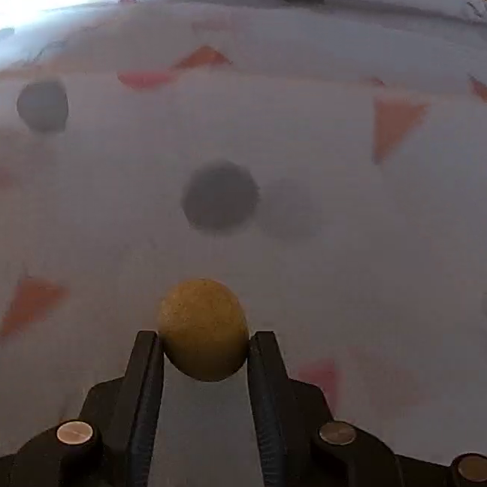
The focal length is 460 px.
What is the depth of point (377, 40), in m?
0.236
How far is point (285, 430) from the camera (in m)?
0.078
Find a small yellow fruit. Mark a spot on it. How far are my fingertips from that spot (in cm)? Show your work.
Where the fingertips would meet: at (208, 346), depth ~ 12.9 cm
Small yellow fruit: at (199, 322), depth ~ 11.7 cm
Forward = object depth - fingertip depth = 11.7 - 12.9 = -1.2 cm
Right of the fingertips ~ -0.2 cm
Down from the fingertips ~ -1.0 cm
Total distance = sqrt(forward**2 + right**2 + down**2) = sqrt((-1.2)**2 + (-0.2)**2 + (-1.0)**2) = 1.6 cm
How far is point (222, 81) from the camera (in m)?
0.191
